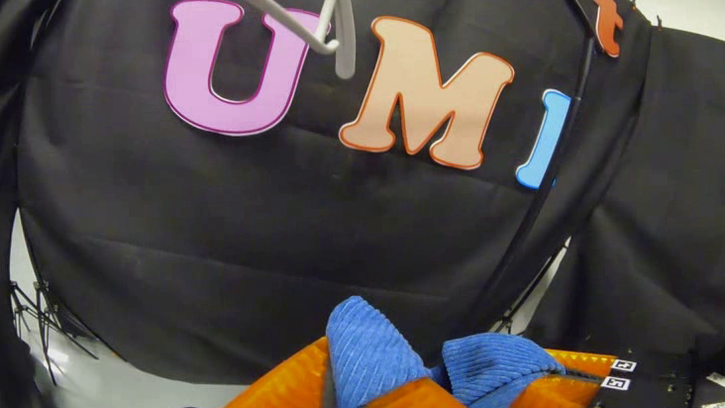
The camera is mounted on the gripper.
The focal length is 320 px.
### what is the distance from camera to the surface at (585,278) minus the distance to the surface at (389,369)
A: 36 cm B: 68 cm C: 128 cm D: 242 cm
B: 68 cm

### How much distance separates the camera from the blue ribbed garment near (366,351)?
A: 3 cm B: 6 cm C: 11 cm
C: 11 cm

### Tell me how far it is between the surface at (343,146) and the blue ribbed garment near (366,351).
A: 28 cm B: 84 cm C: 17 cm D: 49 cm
D: 49 cm

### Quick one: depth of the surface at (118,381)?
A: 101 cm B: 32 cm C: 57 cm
C: 57 cm

